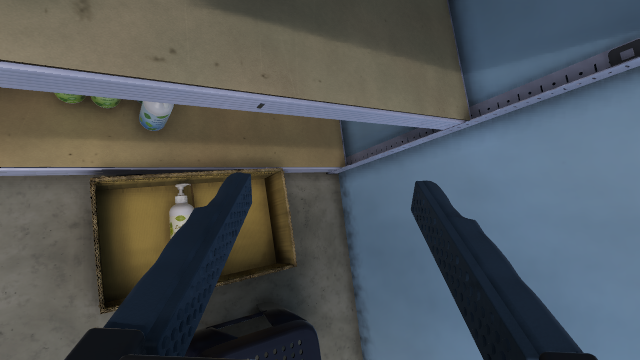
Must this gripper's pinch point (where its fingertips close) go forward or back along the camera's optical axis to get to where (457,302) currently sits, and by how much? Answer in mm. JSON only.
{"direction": "back", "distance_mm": 58}

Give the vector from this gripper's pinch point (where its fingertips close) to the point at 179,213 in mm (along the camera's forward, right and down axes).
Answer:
(566, -316, 68)

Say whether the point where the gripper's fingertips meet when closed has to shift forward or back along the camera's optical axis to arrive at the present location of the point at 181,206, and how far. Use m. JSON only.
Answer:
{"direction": "forward", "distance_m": 0.572}

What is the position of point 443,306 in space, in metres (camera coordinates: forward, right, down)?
(0.745, 0.277, 0.284)

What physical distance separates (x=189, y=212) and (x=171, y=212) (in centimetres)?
3.8

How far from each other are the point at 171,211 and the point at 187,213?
0.114ft

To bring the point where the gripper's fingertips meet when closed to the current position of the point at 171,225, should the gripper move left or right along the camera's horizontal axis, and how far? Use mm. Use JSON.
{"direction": "left", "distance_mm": 334}

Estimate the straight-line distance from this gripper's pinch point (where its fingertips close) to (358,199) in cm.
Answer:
82.5

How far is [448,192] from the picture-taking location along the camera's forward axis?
728mm

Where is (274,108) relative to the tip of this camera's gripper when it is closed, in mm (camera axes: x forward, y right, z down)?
(287, -68, -104)

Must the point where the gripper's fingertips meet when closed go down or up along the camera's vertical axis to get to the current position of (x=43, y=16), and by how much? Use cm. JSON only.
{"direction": "up", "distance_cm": 15.8}

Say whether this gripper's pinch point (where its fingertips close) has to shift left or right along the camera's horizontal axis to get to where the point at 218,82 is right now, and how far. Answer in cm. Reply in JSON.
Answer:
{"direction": "left", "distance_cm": 12.5}

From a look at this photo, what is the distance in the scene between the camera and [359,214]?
0.982 metres

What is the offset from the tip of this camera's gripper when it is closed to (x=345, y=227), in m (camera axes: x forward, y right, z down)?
(0.872, 0.074, 0.143)

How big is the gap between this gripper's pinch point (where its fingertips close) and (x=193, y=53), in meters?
0.301

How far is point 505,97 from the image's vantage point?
0.612 m

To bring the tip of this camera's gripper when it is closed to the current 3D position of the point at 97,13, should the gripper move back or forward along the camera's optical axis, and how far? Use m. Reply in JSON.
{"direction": "forward", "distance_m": 0.167}

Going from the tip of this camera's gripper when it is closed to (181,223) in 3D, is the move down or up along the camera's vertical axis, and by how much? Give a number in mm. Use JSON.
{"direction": "down", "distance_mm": 90}

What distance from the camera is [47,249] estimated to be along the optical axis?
25.48 inches

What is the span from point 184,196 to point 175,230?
0.079 meters
